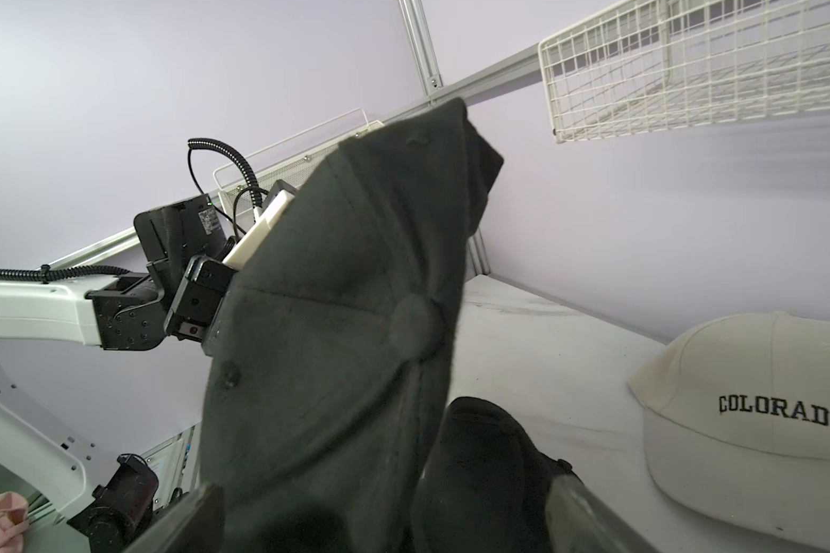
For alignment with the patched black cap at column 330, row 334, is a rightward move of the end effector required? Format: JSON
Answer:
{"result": false}
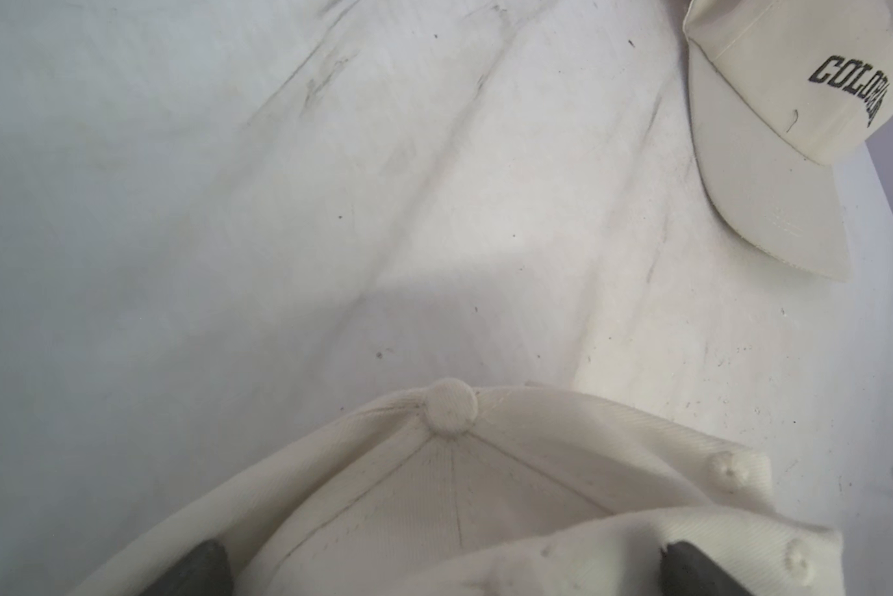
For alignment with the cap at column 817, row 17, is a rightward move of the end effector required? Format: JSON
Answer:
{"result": true}
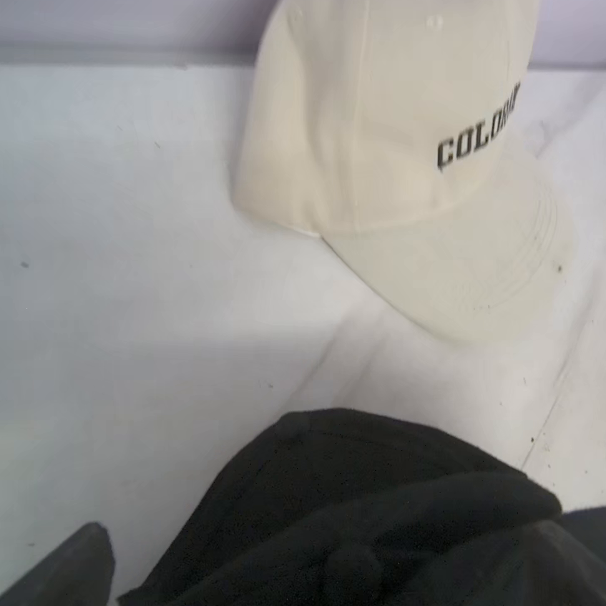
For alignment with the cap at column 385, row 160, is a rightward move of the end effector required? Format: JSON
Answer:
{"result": true}
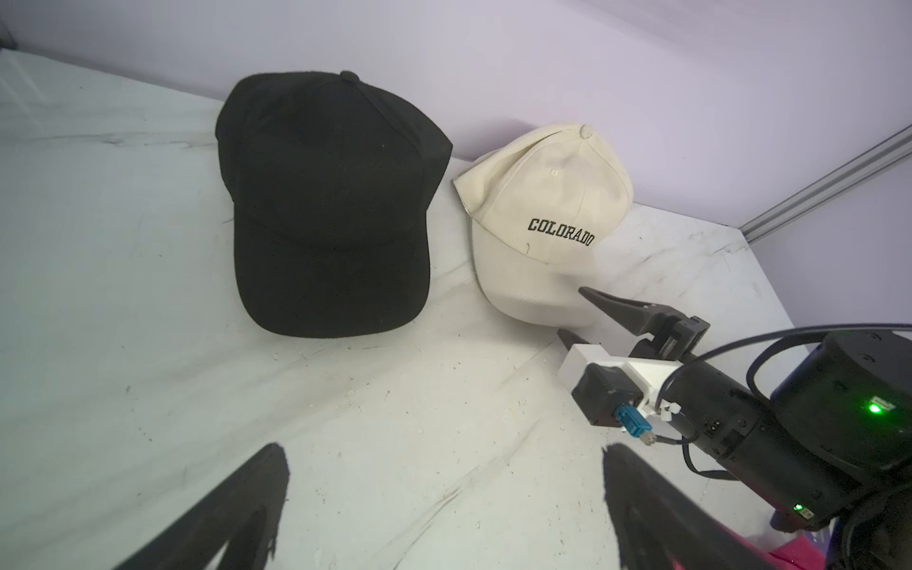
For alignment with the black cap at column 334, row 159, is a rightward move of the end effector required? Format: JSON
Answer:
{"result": false}
